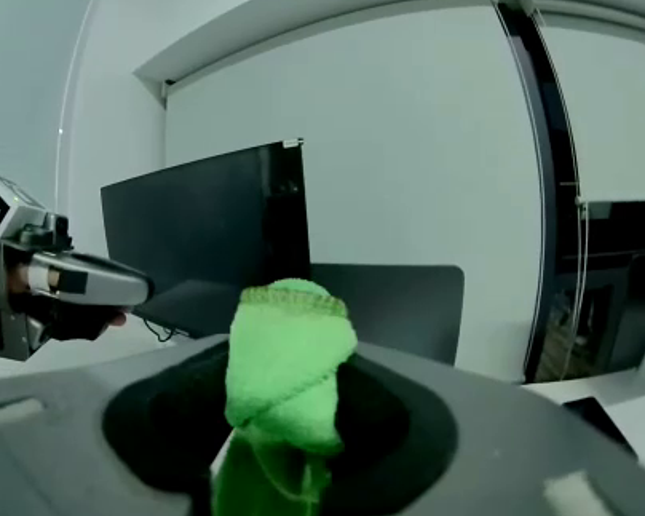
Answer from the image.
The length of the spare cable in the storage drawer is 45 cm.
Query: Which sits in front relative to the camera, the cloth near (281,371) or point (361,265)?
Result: cloth near (281,371)
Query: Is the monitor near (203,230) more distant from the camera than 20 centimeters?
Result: Yes.
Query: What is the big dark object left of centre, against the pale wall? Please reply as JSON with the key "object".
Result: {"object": "monitor"}
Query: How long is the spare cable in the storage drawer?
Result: The spare cable is 45 cm long.
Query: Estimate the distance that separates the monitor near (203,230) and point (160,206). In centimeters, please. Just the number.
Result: 13.5
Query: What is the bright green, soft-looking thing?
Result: It looks like a green cloth.
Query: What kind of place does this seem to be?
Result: An indoor room with white walls
